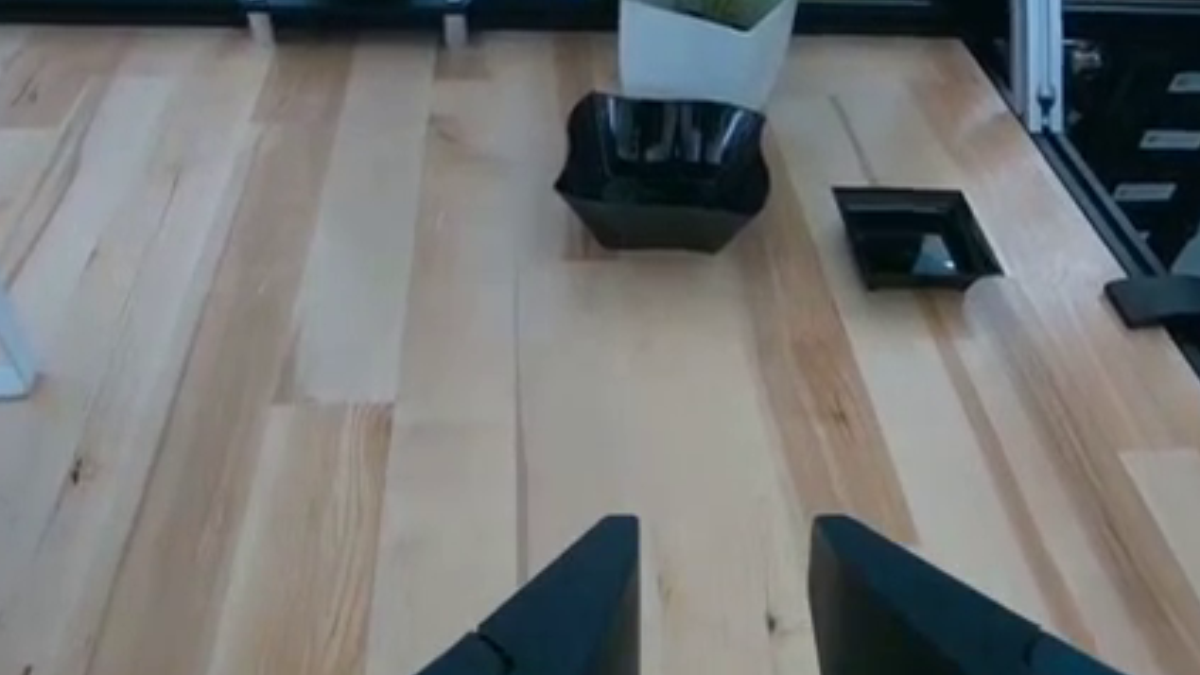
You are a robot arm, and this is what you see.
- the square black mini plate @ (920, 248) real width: 59 millimetres
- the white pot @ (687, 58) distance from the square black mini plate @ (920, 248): 140 millimetres
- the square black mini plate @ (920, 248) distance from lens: 410 millimetres
